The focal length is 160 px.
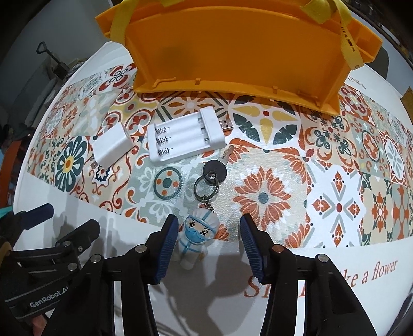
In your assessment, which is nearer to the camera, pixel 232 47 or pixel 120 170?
pixel 232 47

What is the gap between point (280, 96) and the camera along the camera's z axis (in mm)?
157

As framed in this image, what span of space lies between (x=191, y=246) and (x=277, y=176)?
0.333ft

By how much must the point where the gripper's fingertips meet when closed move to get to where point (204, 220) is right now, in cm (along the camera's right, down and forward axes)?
(-0.4, -0.6, -1.6)

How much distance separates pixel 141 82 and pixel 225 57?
0.12 metres

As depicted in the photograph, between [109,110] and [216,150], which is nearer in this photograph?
[216,150]

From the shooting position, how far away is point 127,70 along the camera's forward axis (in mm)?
239

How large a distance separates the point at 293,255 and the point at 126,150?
18.3 cm

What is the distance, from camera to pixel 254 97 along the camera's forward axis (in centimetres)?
17.9

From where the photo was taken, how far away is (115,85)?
0.737 feet

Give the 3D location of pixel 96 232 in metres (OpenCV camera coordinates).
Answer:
(-0.104, 0.050, 0.115)

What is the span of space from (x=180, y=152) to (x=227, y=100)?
92 mm

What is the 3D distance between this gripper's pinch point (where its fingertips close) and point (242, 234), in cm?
3.0

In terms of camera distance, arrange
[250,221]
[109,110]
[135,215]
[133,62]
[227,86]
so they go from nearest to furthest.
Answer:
[250,221]
[135,215]
[227,86]
[109,110]
[133,62]

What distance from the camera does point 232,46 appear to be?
116 millimetres

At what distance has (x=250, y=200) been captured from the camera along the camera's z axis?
14.0 cm

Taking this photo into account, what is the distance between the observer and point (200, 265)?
126 mm

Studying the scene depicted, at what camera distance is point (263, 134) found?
0.16 m

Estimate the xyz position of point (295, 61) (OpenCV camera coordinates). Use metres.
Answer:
(0.089, -0.119, 0.111)

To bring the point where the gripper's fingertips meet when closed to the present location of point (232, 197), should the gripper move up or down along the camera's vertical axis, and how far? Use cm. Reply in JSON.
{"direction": "up", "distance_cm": 1.9}

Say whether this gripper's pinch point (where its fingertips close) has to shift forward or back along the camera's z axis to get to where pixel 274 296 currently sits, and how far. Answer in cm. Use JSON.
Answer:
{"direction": "back", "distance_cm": 8.3}

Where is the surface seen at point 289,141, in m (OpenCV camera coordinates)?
(0.088, -0.039, 0.155)

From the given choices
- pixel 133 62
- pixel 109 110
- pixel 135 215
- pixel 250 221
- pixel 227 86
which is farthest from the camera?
pixel 133 62

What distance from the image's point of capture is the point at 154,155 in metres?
0.15

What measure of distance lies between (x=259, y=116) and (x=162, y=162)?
0.392 feet

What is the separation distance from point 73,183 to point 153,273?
0.656 feet

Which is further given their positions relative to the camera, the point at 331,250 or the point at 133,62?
the point at 133,62
